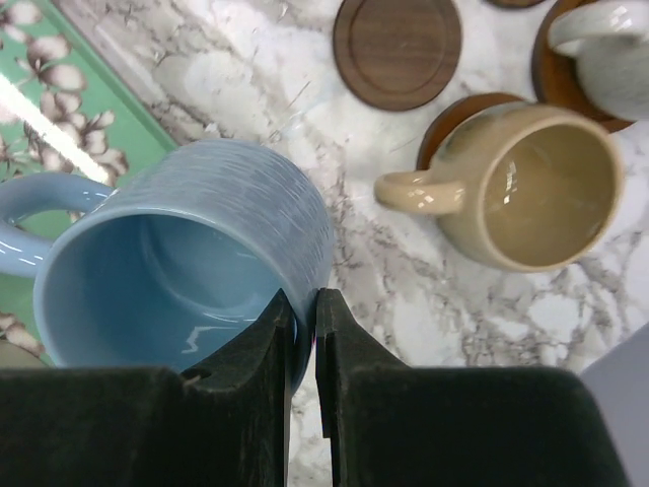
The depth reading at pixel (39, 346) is 295 mm.
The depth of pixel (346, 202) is 301 mm.
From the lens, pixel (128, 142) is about 266 mm away.
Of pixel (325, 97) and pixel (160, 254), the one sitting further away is pixel (325, 97).
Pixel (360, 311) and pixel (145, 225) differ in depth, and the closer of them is pixel (145, 225).
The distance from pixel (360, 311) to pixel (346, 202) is 92 mm.
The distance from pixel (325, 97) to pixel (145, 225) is 164 mm.
